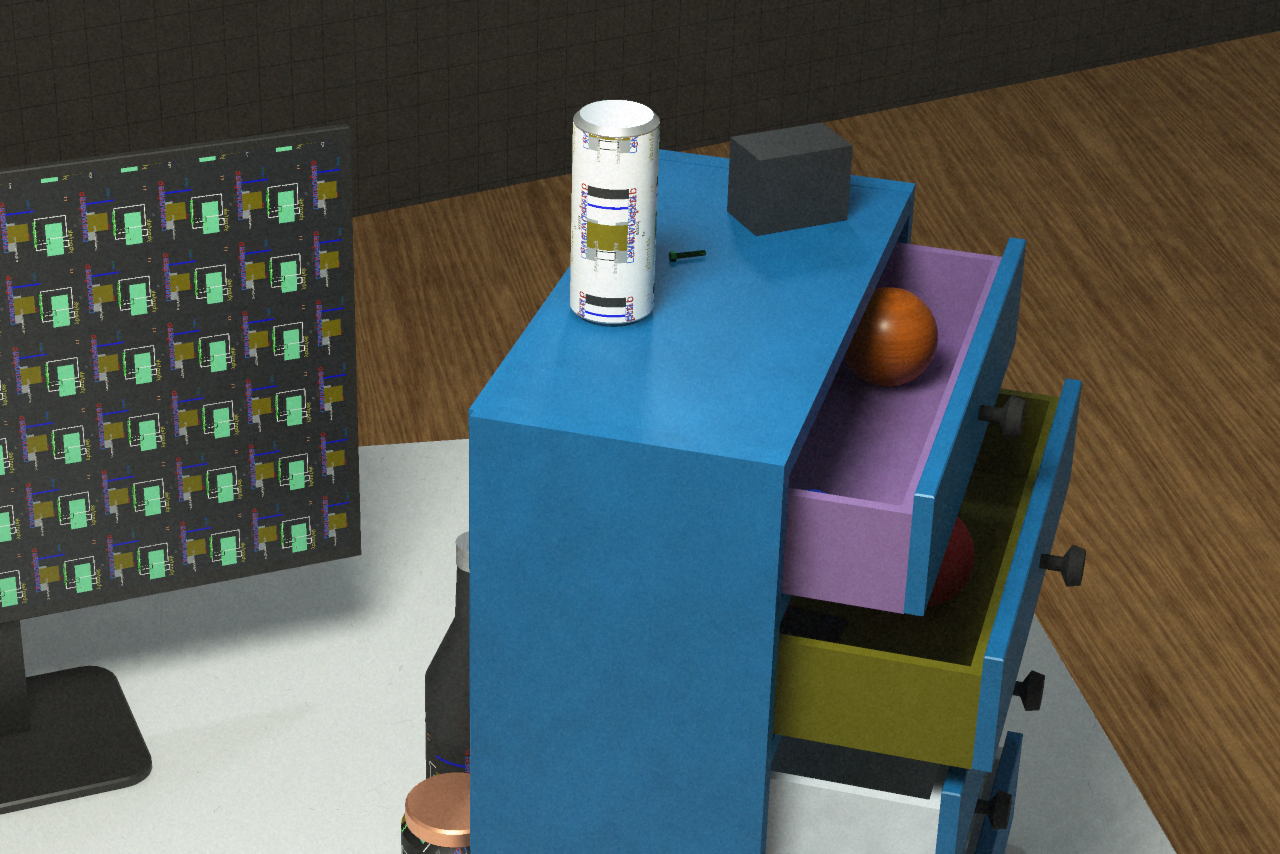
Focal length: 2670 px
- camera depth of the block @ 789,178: 1.8 m
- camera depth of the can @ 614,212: 1.6 m
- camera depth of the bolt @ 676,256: 1.8 m
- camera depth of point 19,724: 2.2 m
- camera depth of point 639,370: 1.6 m
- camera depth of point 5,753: 2.1 m
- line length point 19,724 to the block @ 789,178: 0.8 m
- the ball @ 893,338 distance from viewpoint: 1.8 m
